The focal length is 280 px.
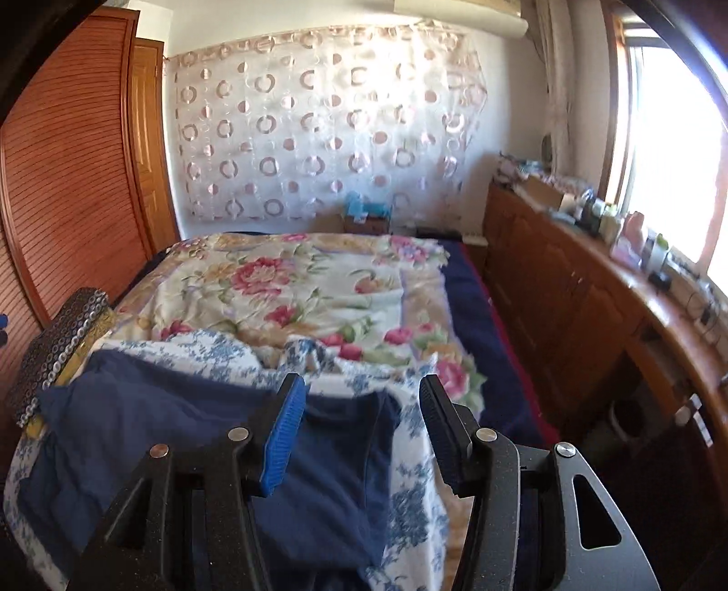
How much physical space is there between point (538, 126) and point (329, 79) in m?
1.52

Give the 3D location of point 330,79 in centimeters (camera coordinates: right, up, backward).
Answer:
(-20.9, 148.5, -136.8)

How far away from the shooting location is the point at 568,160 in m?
1.26

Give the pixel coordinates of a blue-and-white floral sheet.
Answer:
(410,505)

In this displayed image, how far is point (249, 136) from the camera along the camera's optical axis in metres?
1.57

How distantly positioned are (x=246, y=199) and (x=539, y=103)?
231.7 centimetres

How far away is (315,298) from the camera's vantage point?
83.7cm

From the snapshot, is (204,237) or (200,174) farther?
(200,174)

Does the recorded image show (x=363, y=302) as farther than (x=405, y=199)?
No

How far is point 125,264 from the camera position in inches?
36.19

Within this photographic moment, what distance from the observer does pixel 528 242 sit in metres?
1.34

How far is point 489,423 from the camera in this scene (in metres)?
0.51

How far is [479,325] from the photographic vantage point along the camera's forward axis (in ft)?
2.49

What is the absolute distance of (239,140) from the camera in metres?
1.58

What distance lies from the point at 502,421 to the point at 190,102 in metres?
2.48

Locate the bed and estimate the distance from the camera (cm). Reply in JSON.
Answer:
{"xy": [469, 318], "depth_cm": 78.4}

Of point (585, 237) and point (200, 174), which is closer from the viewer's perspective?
point (585, 237)

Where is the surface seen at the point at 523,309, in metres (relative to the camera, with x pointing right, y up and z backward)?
(0.901, -0.002, -1.415)

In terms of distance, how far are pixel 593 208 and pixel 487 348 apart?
45.19 inches
